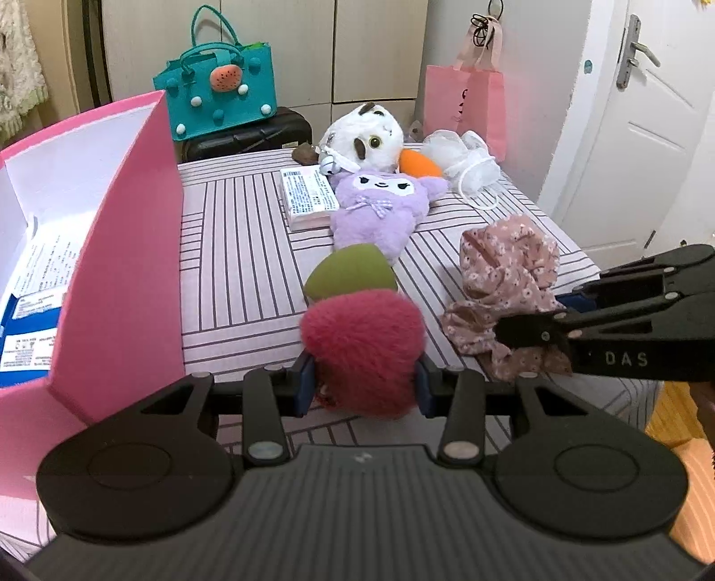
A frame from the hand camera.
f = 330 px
<question>Suppose you list the objects from nearest to farthest relative to the camera. Is the fluffy red pom-pom located at [363, 349] listed later than the white packet located at [309, 199]?</question>
<answer>No.</answer>
<question>Would the white packet located at [309, 199] need a longer hook than the fluffy red pom-pom located at [363, 349] to pull it in to the camera?</question>
<answer>Yes.</answer>
